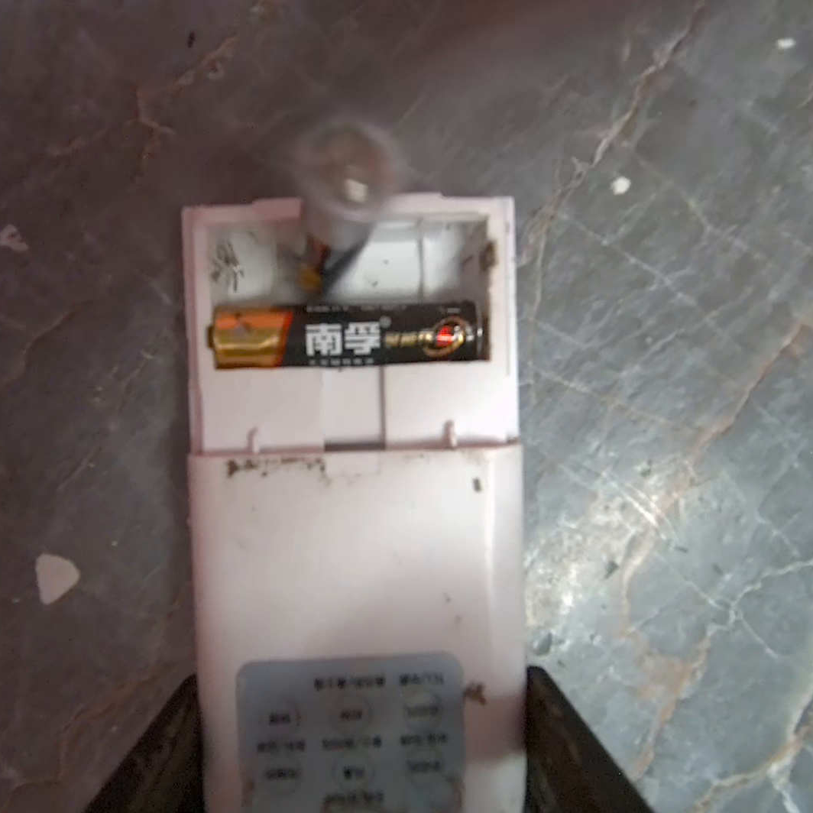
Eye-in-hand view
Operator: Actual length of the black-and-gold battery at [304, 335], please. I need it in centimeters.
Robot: It's about 4.4 cm long.
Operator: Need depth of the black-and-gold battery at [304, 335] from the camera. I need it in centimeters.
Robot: Estimated at 8.2 cm.
